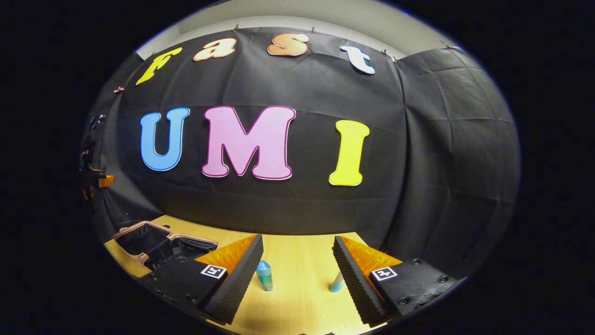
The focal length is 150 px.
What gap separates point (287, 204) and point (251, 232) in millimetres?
258

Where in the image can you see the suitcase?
[153,242]

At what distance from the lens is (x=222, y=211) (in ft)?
1.905

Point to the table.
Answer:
(297, 297)

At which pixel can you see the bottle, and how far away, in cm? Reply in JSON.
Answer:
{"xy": [264, 274], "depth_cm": 26.2}

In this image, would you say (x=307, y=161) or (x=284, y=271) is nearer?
(x=284, y=271)

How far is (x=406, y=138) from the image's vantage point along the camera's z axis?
638 millimetres

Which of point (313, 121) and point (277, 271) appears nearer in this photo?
point (277, 271)

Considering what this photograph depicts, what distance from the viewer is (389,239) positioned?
2.249 ft

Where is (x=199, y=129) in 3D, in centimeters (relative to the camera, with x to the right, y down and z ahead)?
(-39.0, -19.0, 46.8)

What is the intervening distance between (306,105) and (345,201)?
49.4 centimetres

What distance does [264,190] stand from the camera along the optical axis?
0.571 meters

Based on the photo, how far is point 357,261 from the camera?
84 mm

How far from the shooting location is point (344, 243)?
0.118 meters

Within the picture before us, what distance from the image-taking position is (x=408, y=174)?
2.073ft

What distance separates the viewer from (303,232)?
662 mm

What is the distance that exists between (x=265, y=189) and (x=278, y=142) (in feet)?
0.702

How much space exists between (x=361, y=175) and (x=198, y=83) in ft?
2.867

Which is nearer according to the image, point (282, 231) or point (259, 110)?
point (259, 110)

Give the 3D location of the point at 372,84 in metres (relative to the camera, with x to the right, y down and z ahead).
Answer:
(0.386, -0.516, 0.572)
